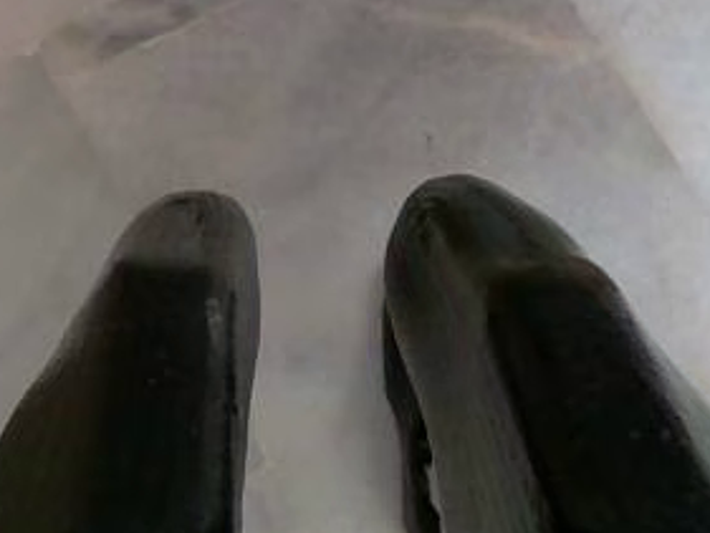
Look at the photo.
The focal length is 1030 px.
Question: Depth estimate for the spot at pixel (x=334, y=397), please. Measure in inches. Number only.
Answer: 26.8

Question: Can you tell if the spot at pixel (x=314, y=506) is more than 40 inches away from the camera?
Answer: no

Question: What's the camera's distance to the spot at pixel (x=296, y=221) (inches)? Number only.
Answer: 26.8

Question: What's the distance from my viewpoint to the spot at pixel (x=380, y=31) (inches)? Number only.
Answer: 26.7

Question: is the spot at pixel (x=3, y=221) more distant from the lens than the spot at pixel (x=162, y=362)
Answer: yes

Question: What's the camera's distance to the spot at pixel (x=264, y=178) (inches)? Number only.
Answer: 26.8

Question: How far from the spot at pixel (x=296, y=221) is the spot at pixel (x=3, y=221) (inches)? Number only.
Answer: 7.9

